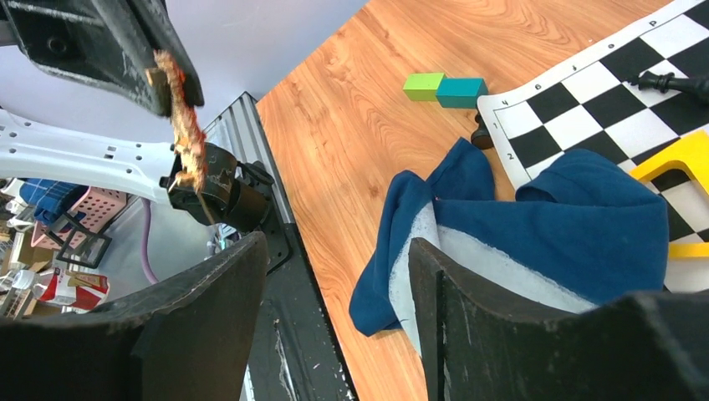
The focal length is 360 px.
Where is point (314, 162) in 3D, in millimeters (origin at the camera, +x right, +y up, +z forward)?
(-52, 52, 522)

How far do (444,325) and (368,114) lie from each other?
44.2 centimetres

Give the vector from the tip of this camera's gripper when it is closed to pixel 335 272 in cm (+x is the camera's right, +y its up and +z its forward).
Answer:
(-1.2, -6.9, 27.3)

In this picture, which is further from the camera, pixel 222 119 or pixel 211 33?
pixel 222 119

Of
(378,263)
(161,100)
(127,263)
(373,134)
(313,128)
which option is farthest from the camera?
(127,263)

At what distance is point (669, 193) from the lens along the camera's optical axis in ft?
0.913

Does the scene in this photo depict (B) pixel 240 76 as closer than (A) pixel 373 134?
No

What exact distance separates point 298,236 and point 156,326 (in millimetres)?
418

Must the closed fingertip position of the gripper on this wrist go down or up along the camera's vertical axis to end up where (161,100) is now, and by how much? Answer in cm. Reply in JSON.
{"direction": "up", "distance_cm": 5.0}

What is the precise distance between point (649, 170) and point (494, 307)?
285mm

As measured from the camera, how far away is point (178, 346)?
0.075m

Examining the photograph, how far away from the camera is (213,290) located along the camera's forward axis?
0.307ft

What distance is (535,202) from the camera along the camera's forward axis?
265mm

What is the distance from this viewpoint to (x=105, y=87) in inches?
5.30

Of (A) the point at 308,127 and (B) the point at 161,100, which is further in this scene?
(A) the point at 308,127

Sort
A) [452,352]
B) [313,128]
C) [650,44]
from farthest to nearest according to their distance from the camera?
[313,128] > [650,44] > [452,352]

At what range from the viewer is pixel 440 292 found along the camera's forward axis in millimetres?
93

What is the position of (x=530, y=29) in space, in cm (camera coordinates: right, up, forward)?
(21.0, 19.8, 41.7)

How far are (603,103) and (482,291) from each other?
0.343 metres

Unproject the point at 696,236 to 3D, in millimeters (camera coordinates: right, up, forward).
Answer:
(252, -27, 260)

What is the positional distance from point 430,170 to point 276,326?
0.259m

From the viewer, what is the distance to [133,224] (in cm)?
74.3

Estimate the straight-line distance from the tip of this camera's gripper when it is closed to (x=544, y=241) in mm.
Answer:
174

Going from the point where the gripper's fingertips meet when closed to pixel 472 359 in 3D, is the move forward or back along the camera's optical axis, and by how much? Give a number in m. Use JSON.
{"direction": "back", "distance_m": 0.081}

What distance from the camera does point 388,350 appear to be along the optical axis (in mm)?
350

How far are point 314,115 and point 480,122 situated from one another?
273mm

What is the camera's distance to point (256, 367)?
1.383 feet
